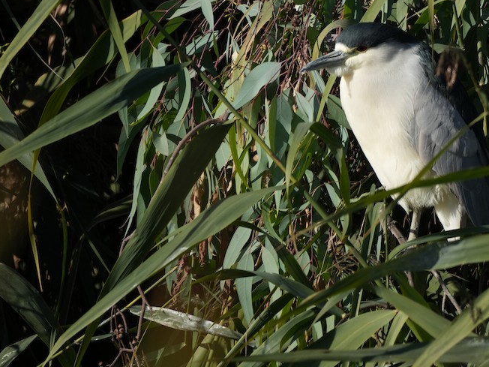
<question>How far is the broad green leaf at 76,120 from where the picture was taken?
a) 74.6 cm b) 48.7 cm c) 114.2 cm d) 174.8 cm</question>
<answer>d</answer>
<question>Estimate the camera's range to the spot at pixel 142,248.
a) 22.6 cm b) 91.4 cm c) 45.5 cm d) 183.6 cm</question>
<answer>d</answer>
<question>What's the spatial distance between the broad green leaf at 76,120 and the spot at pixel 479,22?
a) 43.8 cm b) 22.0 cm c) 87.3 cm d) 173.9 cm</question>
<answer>c</answer>
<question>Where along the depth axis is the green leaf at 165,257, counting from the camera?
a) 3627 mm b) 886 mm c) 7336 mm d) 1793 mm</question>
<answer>d</answer>
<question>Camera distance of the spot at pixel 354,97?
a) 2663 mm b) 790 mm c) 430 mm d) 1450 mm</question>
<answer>a</answer>
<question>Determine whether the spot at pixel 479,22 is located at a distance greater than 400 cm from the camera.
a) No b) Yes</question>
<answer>a</answer>
